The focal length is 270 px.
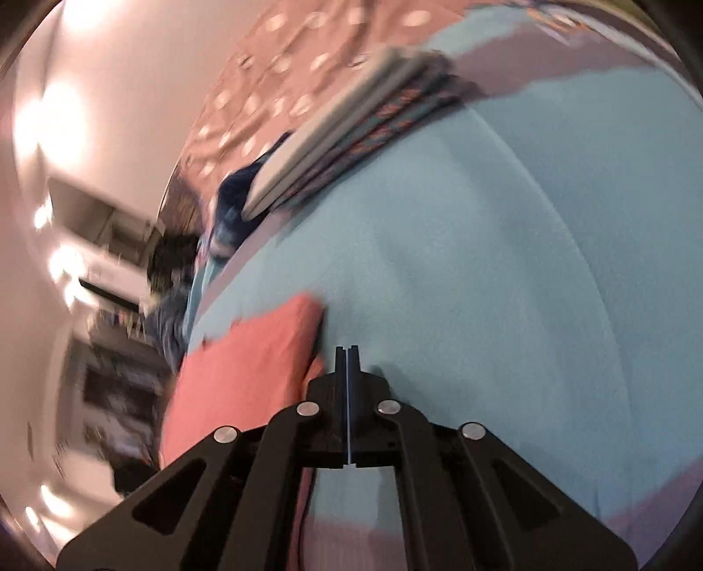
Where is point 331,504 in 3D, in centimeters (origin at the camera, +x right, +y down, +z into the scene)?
(-0.8, 11.0, 10.3)

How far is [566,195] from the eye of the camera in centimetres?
9.0

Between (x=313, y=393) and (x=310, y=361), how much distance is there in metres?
0.063

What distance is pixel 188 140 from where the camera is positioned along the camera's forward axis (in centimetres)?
100.8

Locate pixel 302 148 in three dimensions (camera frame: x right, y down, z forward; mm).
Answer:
(-40, -119, 211)

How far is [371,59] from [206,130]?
3.694ft

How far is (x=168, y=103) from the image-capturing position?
87.4 cm

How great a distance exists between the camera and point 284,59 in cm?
65.4

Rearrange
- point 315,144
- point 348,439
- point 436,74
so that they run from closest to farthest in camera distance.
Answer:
point 348,439, point 436,74, point 315,144

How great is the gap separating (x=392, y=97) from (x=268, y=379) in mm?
226

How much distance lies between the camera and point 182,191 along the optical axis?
3.878 feet

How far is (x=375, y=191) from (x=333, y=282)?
0.232 ft

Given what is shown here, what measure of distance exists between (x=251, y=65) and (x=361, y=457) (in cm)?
113.5

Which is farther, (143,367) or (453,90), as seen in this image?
(143,367)

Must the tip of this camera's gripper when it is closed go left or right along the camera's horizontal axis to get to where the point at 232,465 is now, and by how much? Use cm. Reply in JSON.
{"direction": "left", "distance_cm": 3.2}

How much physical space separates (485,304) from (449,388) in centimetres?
3.7

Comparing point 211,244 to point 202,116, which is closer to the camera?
point 211,244

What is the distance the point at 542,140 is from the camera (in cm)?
10.7

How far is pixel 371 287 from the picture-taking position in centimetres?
14.7

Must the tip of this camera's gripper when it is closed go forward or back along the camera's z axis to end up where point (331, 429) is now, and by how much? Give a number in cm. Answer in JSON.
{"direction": "back", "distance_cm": 5.4}

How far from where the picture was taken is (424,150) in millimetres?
163

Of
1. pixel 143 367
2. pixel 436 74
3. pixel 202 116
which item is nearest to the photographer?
pixel 436 74

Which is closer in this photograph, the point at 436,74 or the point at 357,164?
the point at 436,74

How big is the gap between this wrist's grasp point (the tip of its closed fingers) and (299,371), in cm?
3.5

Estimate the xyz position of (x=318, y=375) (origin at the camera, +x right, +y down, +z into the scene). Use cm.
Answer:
(-1.7, 5.0, 14.5)

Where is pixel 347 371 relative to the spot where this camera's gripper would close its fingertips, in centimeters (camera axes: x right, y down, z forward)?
(-0.1, -0.2, -2.6)

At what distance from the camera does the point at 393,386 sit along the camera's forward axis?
11.2cm
